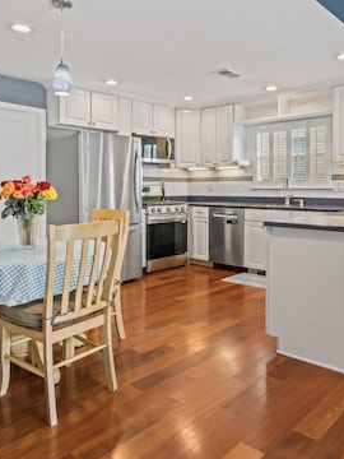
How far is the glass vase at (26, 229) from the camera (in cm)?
256.6
